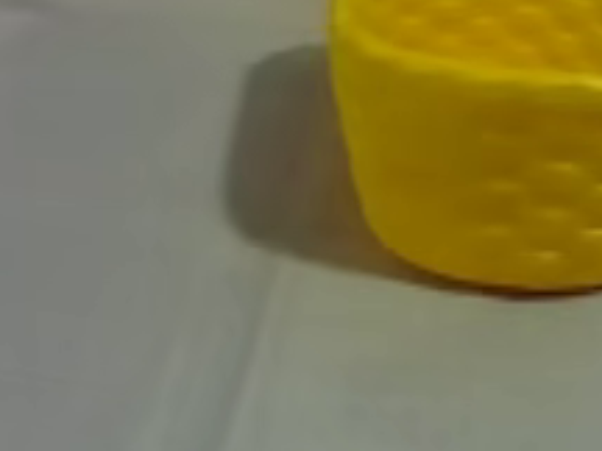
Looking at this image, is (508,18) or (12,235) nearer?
(12,235)

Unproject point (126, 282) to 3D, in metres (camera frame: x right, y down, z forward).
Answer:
(-0.078, 0.024, 0.476)

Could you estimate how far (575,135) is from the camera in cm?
41.4

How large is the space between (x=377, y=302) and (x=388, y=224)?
3.5 centimetres

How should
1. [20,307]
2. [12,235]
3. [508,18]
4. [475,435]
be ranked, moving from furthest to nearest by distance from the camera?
[508,18] > [12,235] > [20,307] > [475,435]

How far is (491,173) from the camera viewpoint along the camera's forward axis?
43.2cm

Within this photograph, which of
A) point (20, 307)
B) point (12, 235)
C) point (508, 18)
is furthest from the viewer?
point (508, 18)

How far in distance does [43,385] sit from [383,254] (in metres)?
0.170

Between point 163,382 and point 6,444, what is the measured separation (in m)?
0.068

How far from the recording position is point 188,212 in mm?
524

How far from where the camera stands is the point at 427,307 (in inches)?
18.33

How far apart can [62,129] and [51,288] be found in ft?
0.482

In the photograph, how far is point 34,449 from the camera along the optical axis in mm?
389

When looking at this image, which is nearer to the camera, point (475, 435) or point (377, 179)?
point (475, 435)

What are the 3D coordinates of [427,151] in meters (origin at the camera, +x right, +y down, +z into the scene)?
(0.051, -0.030, 0.432)

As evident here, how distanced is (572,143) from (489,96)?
0.134 ft

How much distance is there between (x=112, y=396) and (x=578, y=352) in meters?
0.193

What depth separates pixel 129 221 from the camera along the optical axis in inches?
20.33

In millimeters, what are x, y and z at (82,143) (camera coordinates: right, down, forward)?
(-120, -45, 578)

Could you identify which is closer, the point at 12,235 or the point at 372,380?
the point at 372,380

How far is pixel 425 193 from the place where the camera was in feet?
1.475

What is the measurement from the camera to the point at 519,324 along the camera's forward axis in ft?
1.498

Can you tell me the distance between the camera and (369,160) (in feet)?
1.501
